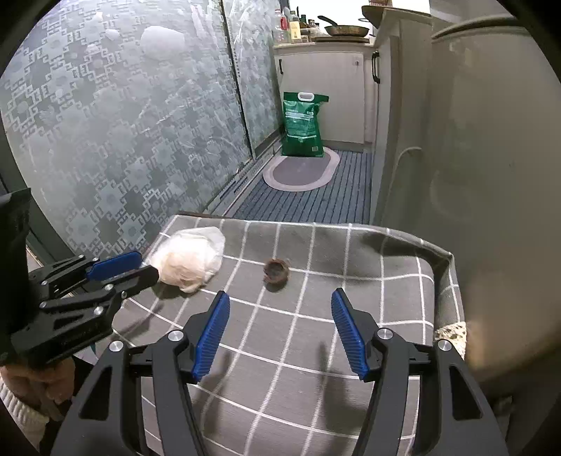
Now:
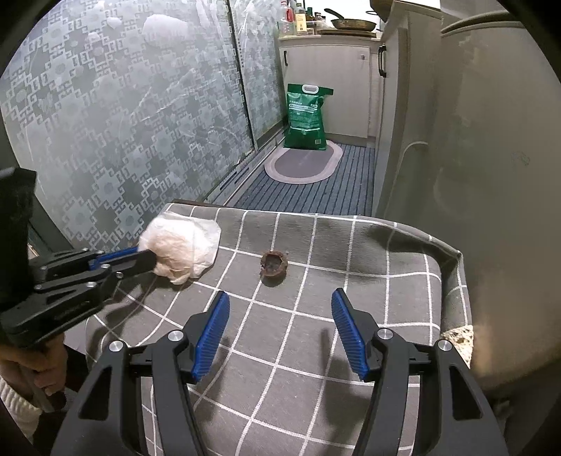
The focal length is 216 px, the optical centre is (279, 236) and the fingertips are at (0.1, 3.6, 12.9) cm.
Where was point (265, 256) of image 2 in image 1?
[268, 264]
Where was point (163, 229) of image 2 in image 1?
[171, 241]
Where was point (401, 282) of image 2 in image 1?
[396, 284]
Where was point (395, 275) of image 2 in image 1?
[389, 277]
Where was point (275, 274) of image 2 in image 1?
[278, 280]
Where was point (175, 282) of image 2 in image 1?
[186, 291]
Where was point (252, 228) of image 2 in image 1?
[255, 238]
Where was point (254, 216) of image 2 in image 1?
[256, 227]
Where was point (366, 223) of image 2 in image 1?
[360, 231]
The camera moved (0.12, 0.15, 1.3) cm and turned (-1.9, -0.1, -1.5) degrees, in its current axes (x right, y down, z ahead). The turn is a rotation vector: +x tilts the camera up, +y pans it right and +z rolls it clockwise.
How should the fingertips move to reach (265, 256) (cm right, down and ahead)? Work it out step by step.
Match in image 1: (268, 264)
Lens distortion: small
Without the rotation = (268, 264) rotated by (1.9, 0.1, 1.5) degrees = (268, 256)
Disparity in x = 268 - 265 = 3 px, too small to triangulate
Estimated depth ≈ 16.8 cm
Right of the camera = (x - centre x) * depth / focal length = (265 - 279) * 16.8 / 216 = -1.1 cm
Down from the camera = (y - centre y) * depth / focal length = (256 - 236) * 16.8 / 216 = 1.6 cm
Offset = (right, down, depth) - fingertips = (-1.1, 1.6, 16.8) - (0.1, 3.6, 12.9) = (-1.2, -2.0, 3.9) cm
Between the fingers? no
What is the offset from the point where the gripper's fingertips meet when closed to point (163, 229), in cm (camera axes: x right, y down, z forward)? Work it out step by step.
Match in image 1: (171, 241)
Lens distortion: too large to triangulate
Estimated depth ≈ 17.1 cm
Right of the camera ≈ -10.3 cm
Down from the camera ≈ -0.7 cm
Offset = (right, down, depth) - fingertips = (-10.3, -0.7, 17.1) - (0.1, 3.6, 12.9) = (-10.4, -4.3, 4.2) cm
Between the fingers? no
